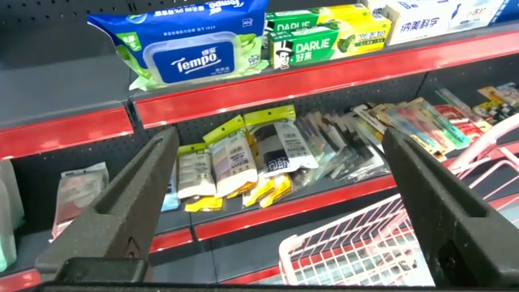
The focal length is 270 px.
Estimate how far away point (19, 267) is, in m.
0.619
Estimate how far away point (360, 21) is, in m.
0.373
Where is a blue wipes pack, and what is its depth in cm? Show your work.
Position in the image: (191, 43)
Edges: (117, 51), (262, 35)
Size in pixels = sqrt((262 - 117)^2 + (51 - 35)^2) = 146 px
True size: about 16.4 cm
Distance from the camera = focal length * true size / size in pixels = 270 * 16.4 / 146 = 30.3 cm
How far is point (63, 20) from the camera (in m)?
0.506
